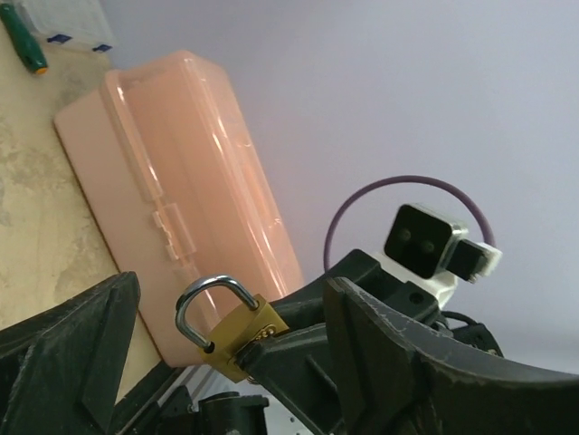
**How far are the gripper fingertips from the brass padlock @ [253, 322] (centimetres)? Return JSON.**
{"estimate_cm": 3.1}

